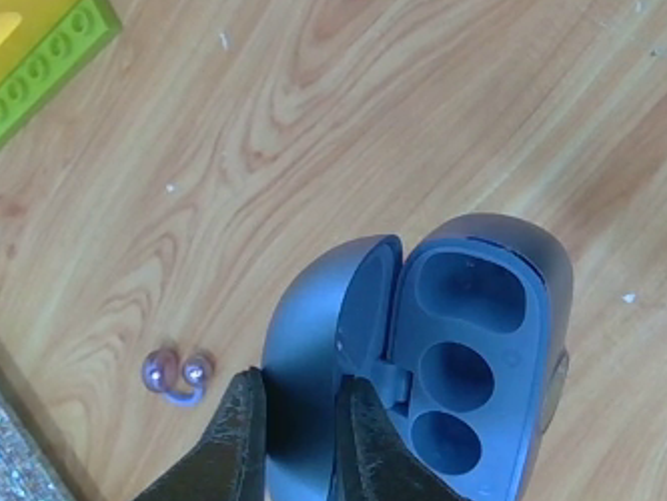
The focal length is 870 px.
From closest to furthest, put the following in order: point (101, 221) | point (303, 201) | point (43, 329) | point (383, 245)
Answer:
point (383, 245) → point (303, 201) → point (101, 221) → point (43, 329)

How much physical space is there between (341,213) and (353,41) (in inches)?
2.42

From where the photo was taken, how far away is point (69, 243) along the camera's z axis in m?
0.389

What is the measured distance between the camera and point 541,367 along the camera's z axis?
5.73 inches

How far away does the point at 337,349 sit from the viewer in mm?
141

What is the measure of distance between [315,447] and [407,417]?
2.2 cm

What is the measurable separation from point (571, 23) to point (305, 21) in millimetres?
95

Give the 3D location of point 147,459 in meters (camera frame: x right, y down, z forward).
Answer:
(-0.085, 0.096, 0.390)

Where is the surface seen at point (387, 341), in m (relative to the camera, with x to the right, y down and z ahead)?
(0.010, 0.017, 0.157)

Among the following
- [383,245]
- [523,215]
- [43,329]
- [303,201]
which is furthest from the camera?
[43,329]

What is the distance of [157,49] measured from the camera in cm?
34.8

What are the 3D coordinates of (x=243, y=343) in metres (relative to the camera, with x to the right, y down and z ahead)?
(-0.037, 0.038, 0.353)

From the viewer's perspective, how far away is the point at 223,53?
334 millimetres

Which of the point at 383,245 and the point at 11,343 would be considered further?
the point at 11,343

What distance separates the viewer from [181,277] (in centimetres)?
36.2

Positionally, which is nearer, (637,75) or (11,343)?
(637,75)

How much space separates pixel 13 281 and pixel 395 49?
0.222m

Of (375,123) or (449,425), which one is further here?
(375,123)

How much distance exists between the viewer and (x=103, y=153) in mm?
370

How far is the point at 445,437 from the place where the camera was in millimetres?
157

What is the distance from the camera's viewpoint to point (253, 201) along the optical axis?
339mm

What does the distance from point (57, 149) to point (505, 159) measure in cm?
20.2
